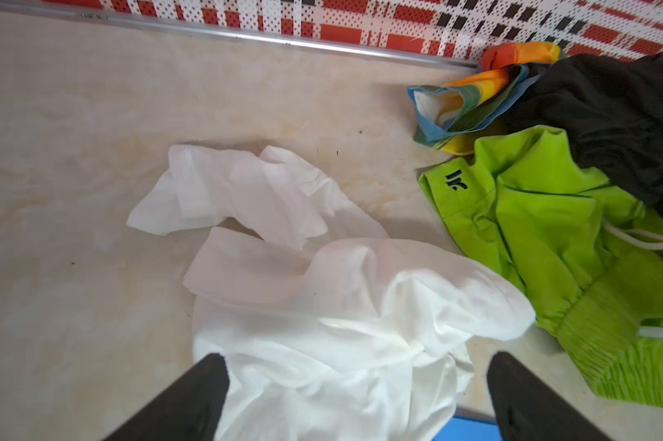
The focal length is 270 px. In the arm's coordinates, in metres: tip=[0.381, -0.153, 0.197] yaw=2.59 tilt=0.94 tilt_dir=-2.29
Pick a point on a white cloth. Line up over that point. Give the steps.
White cloth: pixel (339, 316)
Going straight down, the gripper lands at: (318, 364)
Offset right in the image: about 0.012 m
Offset up in the image: about 0.028 m
Image right, in the arm's axes = (cos(yaw), sin(yaw)) = (cos(2.59), sin(2.59)) = (-0.852, 0.524)
Image up, in the arm's axes = (-sin(yaw), cos(yaw)) = (-0.524, -0.852)
Move = offset right * image right + offset up * image up = 0.012 * (-0.852, 0.524) + 0.028 * (-0.524, -0.852) = (-0.025, -0.018) m
New position = tip + move = (0.381, -0.153) + (-0.025, -0.018) = (0.356, -0.171) m
Distance to move = sqrt((-0.025)^2 + (-0.018)^2) = 0.031 m
Lined up before the move (within 0.02 m)? 0.031 >= 0.02, so no
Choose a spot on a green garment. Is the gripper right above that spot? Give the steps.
Green garment: pixel (524, 208)
Going straight down, the gripper lands at: (318, 364)
Offset right in the image: about 0.227 m
Offset up in the image: about 0.146 m
Image right, in the arm's axes = (cos(yaw), sin(yaw)) = (cos(2.59), sin(2.59)) = (-0.852, 0.524)
Image up, in the arm's axes = (-sin(yaw), cos(yaw)) = (-0.524, -0.852)
Move = offset right * image right + offset up * image up = 0.227 * (-0.852, 0.524) + 0.146 * (-0.524, -0.852) = (-0.270, -0.005) m
New position = tip + move = (0.381, -0.153) + (-0.270, -0.005) = (0.111, -0.158) m
Distance to move = sqrt((-0.270)^2 + (-0.005)^2) = 0.270 m
Lined up (within 0.02 m)? 0.270 >= 0.02, so no
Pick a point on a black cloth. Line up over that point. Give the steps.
Black cloth: pixel (646, 123)
Going straight down, the gripper lands at: (318, 364)
Offset right in the image: about 0.308 m
Offset up in the image: about 0.199 m
Image right, in the arm's axes = (cos(yaw), sin(yaw)) = (cos(2.59), sin(2.59)) = (-0.852, 0.524)
Image up, in the arm's axes = (-sin(yaw), cos(yaw)) = (-0.524, -0.852)
Move = offset right * image right + offset up * image up = 0.308 * (-0.852, 0.524) + 0.199 * (-0.524, -0.852) = (-0.367, -0.008) m
New position = tip + move = (0.381, -0.153) + (-0.367, -0.008) = (0.014, -0.161) m
Distance to move = sqrt((-0.367)^2 + (-0.008)^2) = 0.367 m
Lined up before the move (within 0.02 m)? 0.367 >= 0.02, so no
